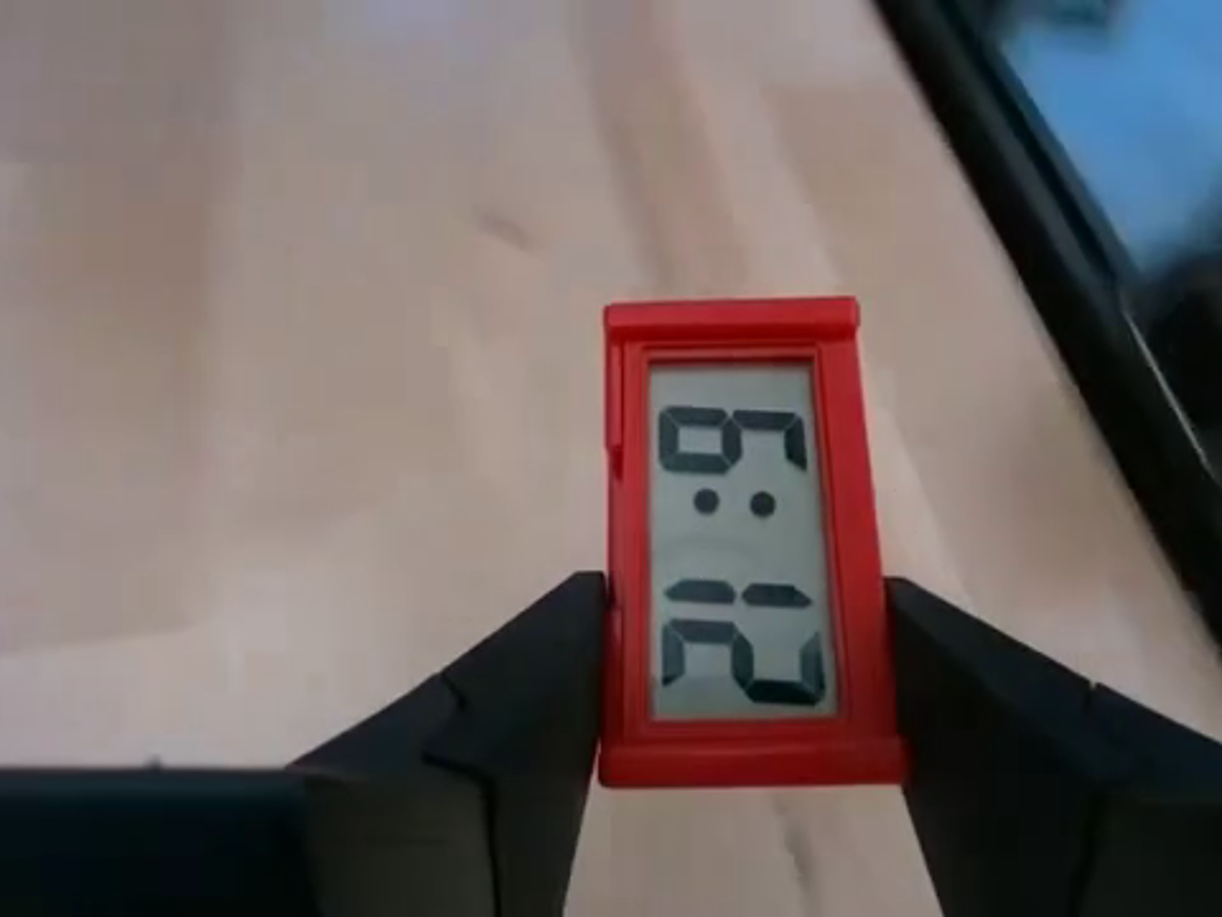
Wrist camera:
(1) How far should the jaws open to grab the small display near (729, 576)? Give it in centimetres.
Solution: 3.4
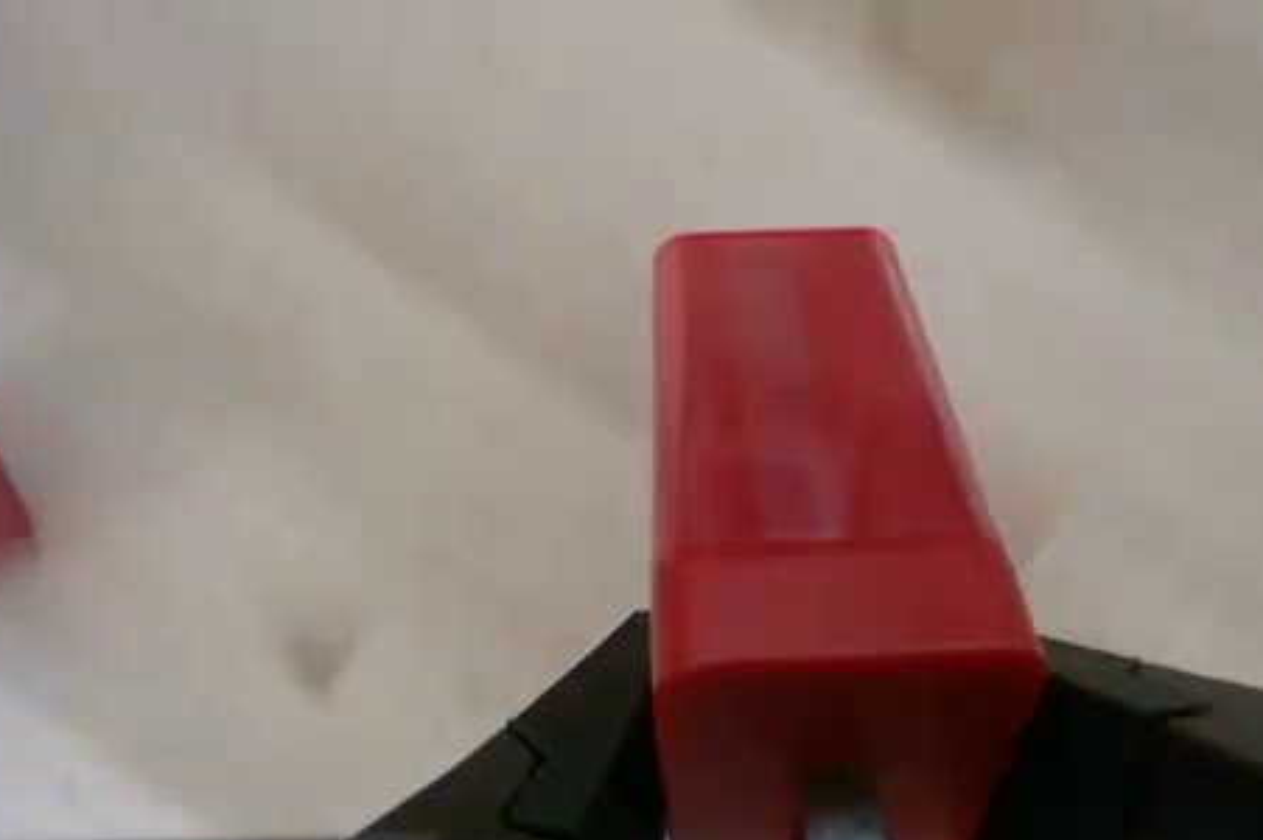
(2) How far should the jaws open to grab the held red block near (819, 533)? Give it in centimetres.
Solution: 2.9
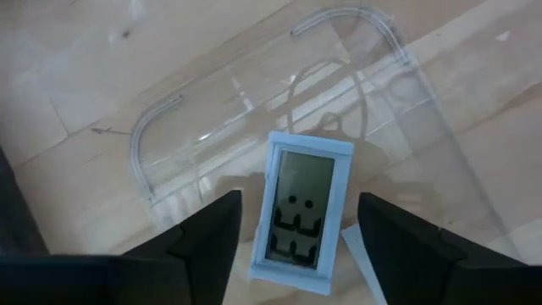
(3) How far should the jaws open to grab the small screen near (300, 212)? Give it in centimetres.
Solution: 3.6
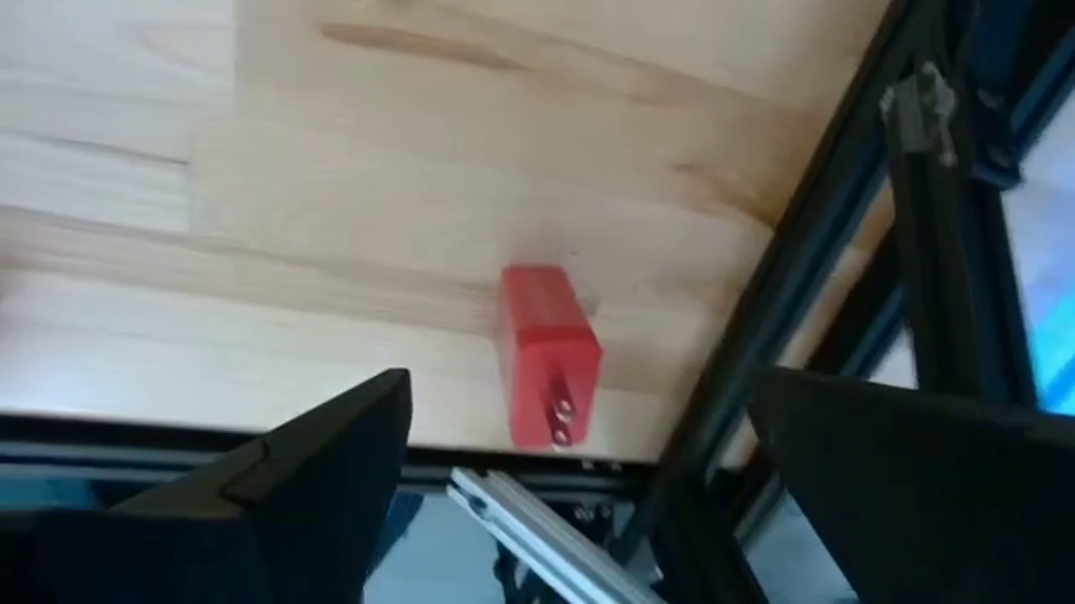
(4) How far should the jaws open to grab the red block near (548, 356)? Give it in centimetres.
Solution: 2.9
